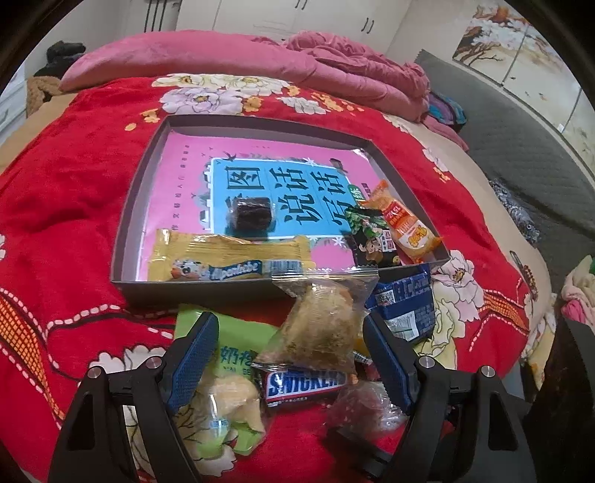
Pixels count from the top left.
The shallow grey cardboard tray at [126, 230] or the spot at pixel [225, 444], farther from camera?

In this photo, of the shallow grey cardboard tray at [126, 230] and the spot at pixel [225, 444], the more distant one is the shallow grey cardboard tray at [126, 230].

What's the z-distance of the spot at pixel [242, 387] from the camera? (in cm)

The spot at pixel [242, 387] appears at a camera distance of 10.7 centimetres.

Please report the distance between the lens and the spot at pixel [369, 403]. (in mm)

Along the camera's viewing axis, the spot at pixel [369, 403] is 104 millimetres out.

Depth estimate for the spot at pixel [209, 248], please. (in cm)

The estimated depth of the spot at pixel [209, 248] from the camera is 14.2 centimetres.

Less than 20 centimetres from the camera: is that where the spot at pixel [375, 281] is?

Yes

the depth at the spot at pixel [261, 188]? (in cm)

The depth of the spot at pixel [261, 188] is 22.3 centimetres.

